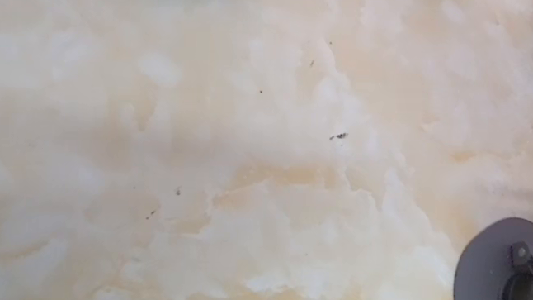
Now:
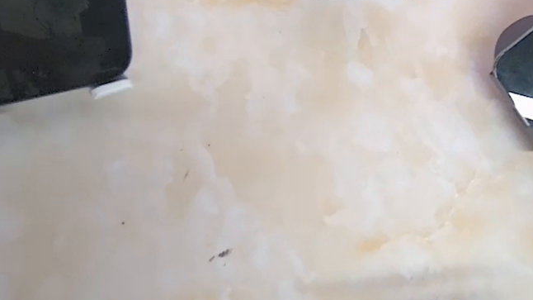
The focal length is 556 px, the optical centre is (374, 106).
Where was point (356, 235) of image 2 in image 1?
[448, 144]
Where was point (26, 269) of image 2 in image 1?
[184, 111]
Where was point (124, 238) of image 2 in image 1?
[262, 104]
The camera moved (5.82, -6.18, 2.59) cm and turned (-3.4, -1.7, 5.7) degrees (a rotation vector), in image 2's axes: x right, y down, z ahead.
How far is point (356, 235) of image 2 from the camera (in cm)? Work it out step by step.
Match in image 1: (448, 144)
Lens distortion: small, but non-square pixels can throw off triangulation
Estimated depth: about 27.2 cm
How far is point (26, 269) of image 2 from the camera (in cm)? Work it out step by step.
Match in image 1: (184, 111)
Lens distortion: small, but non-square pixels can throw off triangulation
Estimated depth: about 21.0 cm
